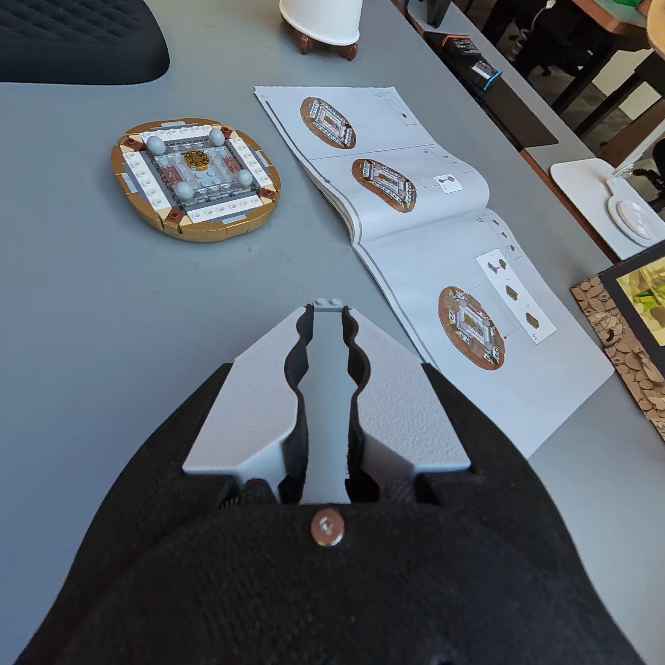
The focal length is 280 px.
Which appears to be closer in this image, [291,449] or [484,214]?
[291,449]

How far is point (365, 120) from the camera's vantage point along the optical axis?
0.296 meters

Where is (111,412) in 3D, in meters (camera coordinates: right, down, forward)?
(-0.110, 0.040, 0.139)

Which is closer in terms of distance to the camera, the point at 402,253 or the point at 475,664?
the point at 475,664

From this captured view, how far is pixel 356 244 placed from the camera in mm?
224

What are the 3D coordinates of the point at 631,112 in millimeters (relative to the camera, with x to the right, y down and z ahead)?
(3112, -2288, 2900)

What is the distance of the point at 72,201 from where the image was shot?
174mm

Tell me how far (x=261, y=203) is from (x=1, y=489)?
19.4 centimetres

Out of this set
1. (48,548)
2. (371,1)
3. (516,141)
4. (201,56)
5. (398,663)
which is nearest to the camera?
(398,663)

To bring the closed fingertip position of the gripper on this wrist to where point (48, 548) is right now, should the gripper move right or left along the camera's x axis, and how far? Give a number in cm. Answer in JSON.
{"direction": "left", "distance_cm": 11.6}

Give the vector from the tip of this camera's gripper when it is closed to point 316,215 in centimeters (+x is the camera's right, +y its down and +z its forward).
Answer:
(-1.1, -8.1, 7.3)

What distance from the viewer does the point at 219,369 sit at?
3.65 inches

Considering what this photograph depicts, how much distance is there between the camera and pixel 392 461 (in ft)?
0.217

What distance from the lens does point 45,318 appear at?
14.6 cm

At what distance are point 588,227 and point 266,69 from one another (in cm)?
41.3

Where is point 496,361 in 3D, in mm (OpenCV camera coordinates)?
(129, 22, 219)

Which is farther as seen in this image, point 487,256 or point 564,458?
point 487,256

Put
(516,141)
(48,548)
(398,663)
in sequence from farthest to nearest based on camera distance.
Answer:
(516,141) → (48,548) → (398,663)

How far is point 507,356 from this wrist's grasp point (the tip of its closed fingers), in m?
0.163

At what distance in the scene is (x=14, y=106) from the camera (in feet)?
0.613

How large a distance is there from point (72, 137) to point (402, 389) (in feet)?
0.888

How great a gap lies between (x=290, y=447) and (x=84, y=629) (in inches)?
1.63

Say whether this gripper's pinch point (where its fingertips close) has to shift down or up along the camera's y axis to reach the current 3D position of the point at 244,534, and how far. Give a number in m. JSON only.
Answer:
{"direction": "down", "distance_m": 0.049}

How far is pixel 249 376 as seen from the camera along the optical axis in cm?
9.0

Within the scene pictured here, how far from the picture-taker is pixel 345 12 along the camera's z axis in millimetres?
288

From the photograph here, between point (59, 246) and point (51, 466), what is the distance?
12.0 cm
